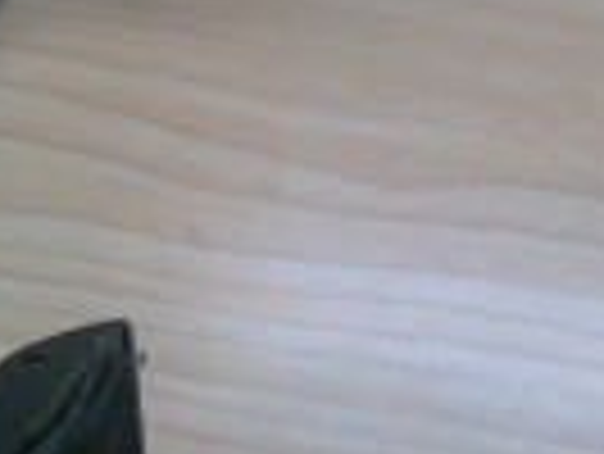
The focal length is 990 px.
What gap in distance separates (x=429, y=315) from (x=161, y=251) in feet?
0.184

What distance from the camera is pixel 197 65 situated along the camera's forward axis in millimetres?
230

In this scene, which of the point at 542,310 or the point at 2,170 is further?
the point at 2,170

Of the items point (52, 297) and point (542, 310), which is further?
point (52, 297)

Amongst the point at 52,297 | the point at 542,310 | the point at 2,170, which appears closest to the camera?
the point at 542,310

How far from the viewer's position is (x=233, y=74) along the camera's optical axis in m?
0.226

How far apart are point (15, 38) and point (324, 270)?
0.104m

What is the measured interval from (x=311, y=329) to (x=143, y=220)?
1.78 inches

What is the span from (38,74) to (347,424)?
0.117m

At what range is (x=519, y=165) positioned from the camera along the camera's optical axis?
19.7 centimetres

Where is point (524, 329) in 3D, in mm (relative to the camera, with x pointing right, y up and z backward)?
(40, -19, -175)

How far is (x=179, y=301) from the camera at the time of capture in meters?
0.194

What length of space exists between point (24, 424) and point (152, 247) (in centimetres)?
12.3

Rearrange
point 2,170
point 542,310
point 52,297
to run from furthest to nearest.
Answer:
1. point 2,170
2. point 52,297
3. point 542,310

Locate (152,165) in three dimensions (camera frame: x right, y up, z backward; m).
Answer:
(-0.031, 0.012, -0.215)

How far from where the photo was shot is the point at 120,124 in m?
0.224

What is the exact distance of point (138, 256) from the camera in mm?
202

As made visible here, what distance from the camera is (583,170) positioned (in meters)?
0.193

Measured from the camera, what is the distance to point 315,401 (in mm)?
175

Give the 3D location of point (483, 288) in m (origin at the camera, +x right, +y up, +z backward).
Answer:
(0.034, -0.012, -0.182)

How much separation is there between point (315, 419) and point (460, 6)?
105mm

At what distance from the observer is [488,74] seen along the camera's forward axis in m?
0.213
